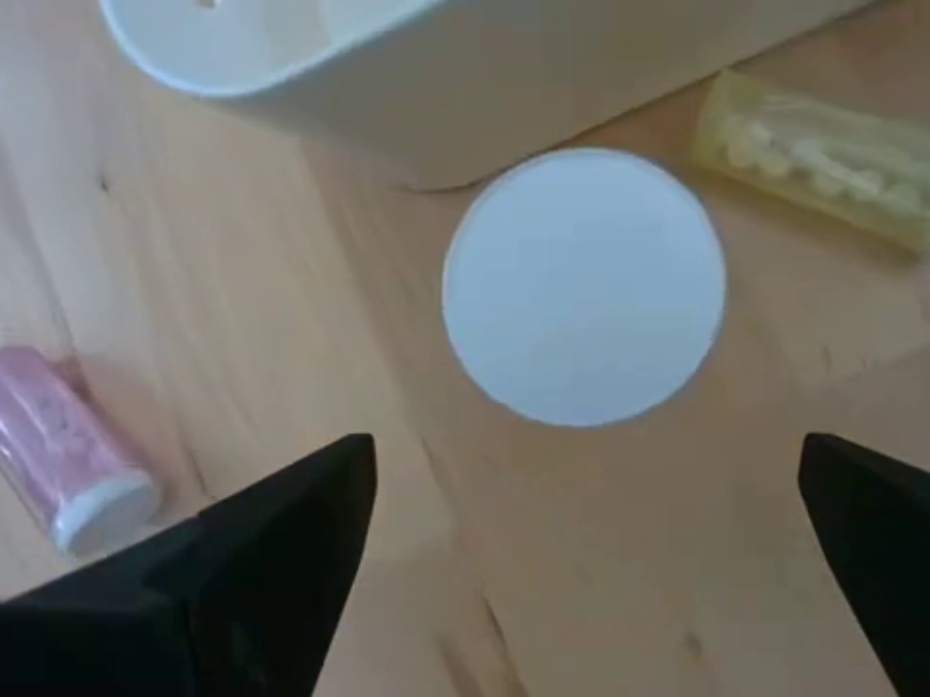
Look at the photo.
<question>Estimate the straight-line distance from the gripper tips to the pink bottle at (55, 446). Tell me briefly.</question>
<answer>I estimate 16.0 centimetres.</answer>
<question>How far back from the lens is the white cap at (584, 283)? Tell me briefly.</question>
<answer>Estimated at 9.8 centimetres.</answer>
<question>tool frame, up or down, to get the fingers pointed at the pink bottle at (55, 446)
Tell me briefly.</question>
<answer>It's down in the gripper's frame.</answer>
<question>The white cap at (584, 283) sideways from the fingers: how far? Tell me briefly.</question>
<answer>Roughly 0.3 centimetres to the left.</answer>
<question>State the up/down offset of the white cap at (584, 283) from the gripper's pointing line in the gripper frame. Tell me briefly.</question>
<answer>The white cap at (584, 283) is 3.1 centimetres up.</answer>
